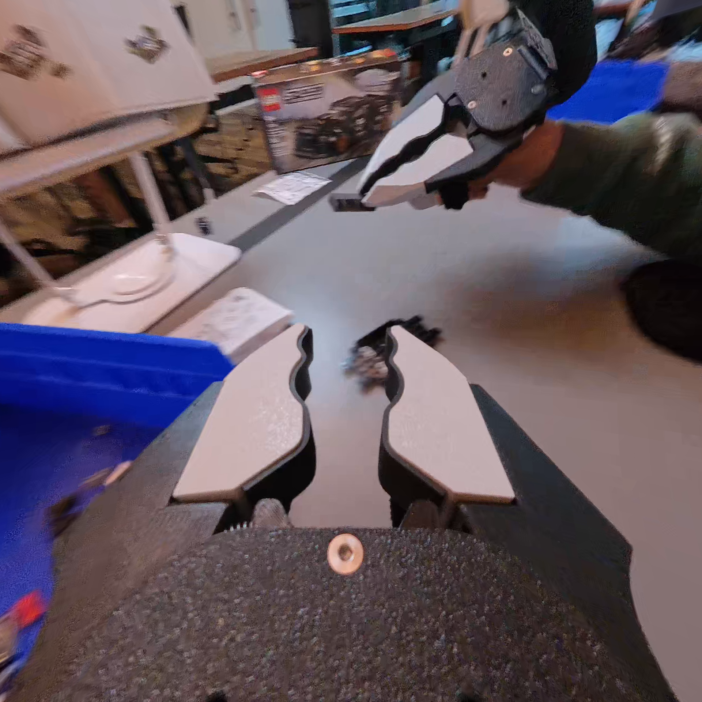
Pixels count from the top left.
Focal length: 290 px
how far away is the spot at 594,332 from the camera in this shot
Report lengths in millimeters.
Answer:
Roughly 271 mm.
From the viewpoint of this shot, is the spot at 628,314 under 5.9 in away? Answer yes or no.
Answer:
No.
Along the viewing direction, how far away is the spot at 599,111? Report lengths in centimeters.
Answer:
Roughly 48.2 cm.
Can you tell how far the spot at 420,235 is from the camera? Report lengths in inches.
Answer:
Roughly 16.0 in.
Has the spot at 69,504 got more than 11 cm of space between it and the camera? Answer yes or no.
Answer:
Yes.
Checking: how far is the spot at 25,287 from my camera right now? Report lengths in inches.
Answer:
Roughly 63.3 in.
